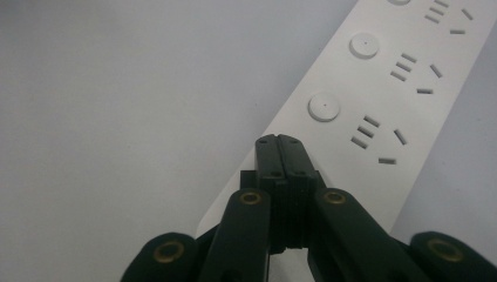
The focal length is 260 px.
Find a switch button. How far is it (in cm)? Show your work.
Location: (324, 107)
Opposite edges: (308, 107), (339, 107)
Span in pixels = 339 - 308 = 31 px
True span ≈ 1.4 cm
Depth = focal length × true span / span in pixels = 260 × 1.4 / 31 = 11.7 cm
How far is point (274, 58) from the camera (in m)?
0.168
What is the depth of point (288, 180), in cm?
7.3
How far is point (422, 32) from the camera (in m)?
0.134
